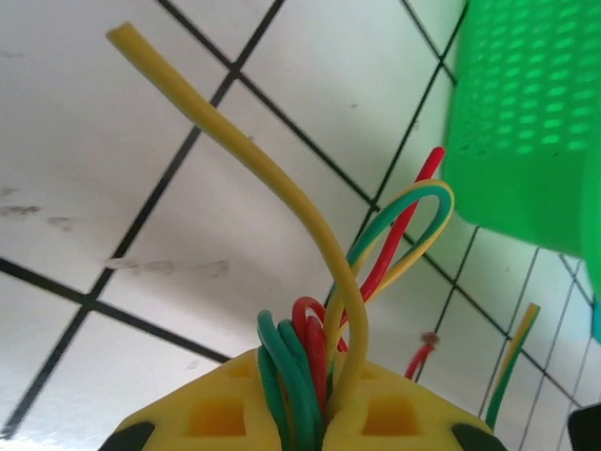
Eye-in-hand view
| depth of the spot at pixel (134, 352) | 5.8 inches |
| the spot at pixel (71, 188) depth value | 5.1 inches |
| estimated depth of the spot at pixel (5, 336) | 4.9 inches |
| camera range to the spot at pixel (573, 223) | 7.0 inches |
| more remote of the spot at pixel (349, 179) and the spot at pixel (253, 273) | the spot at pixel (349, 179) |
